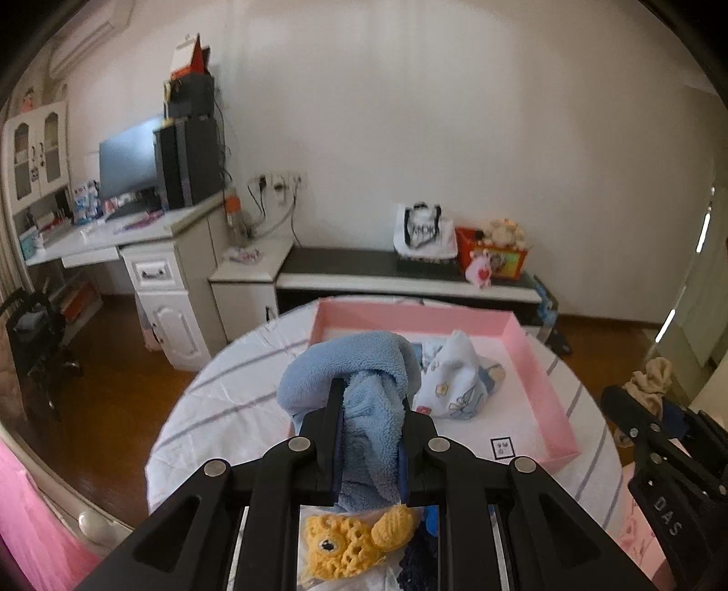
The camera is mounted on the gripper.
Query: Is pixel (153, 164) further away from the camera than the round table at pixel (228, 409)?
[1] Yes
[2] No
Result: 1
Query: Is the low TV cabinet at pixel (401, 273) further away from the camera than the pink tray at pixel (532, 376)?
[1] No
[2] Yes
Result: 2
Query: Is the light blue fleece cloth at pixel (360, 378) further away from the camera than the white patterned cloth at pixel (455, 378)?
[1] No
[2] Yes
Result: 1
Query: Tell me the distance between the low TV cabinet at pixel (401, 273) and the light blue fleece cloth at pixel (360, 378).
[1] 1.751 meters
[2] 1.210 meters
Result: 2
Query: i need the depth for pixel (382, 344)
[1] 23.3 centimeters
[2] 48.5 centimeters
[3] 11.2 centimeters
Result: 3
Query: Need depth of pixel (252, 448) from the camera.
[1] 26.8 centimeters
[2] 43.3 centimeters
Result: 1
